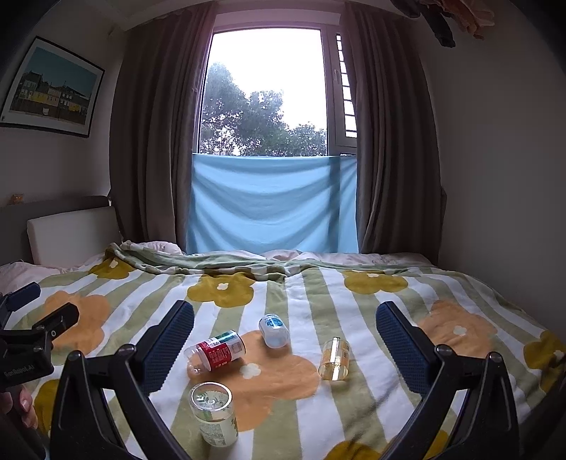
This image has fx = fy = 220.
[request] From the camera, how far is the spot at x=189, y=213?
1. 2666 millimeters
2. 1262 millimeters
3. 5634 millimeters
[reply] 2
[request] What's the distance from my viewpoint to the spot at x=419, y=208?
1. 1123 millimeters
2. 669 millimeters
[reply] 1
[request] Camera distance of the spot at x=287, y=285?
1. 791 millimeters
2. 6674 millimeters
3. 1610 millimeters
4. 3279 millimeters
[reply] 1
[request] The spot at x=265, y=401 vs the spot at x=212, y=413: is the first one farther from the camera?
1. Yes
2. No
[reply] 1
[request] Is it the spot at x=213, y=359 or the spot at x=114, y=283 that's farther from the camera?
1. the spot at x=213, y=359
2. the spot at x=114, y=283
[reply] 2
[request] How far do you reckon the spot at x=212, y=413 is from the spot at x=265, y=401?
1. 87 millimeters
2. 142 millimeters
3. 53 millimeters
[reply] 2
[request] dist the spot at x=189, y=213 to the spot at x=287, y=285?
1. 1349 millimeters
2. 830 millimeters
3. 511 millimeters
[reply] 2
